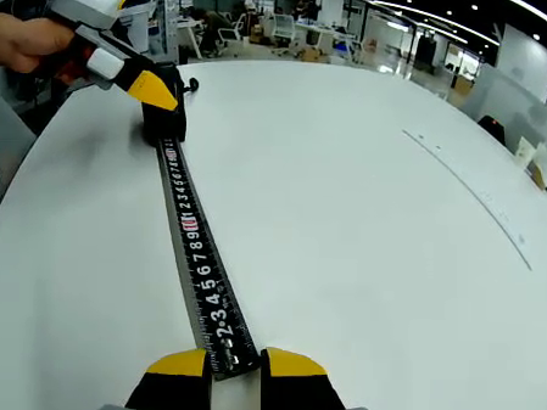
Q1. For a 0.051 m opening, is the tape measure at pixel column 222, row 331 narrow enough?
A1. yes

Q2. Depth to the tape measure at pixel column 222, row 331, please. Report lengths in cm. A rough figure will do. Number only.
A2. 12

